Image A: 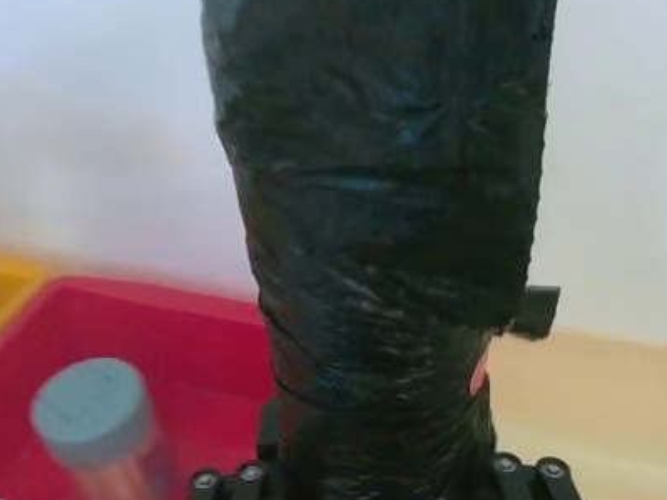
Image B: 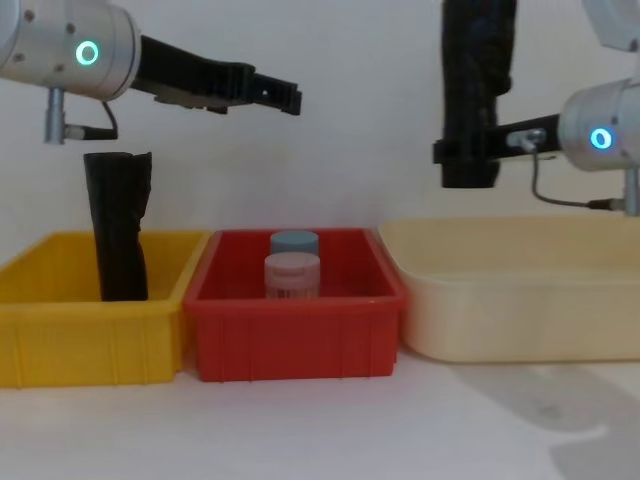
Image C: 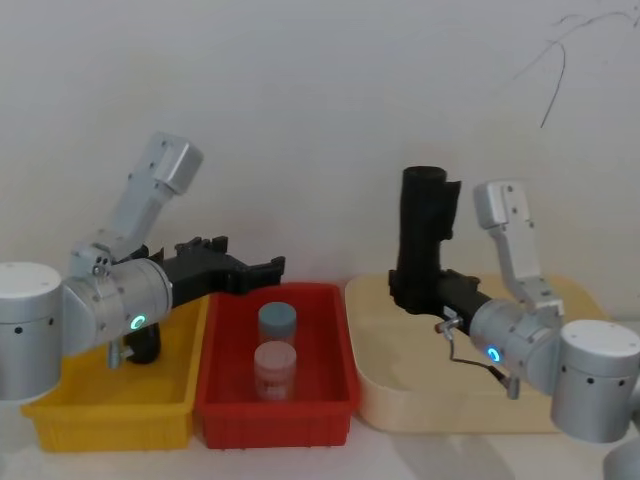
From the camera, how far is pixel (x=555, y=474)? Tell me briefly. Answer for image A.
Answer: That's 14.3 cm.
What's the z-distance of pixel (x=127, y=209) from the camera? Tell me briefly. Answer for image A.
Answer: 38.5 cm.
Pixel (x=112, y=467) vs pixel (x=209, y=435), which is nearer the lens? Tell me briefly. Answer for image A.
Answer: Pixel (x=112, y=467) is nearer the lens.
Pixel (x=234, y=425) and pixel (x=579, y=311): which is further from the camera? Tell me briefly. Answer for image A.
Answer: Probably pixel (x=234, y=425).
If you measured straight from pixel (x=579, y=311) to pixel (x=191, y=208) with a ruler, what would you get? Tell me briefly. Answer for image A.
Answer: Around 21.2 cm.
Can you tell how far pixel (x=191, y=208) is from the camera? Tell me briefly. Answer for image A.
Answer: Its depth is about 36.8 cm.
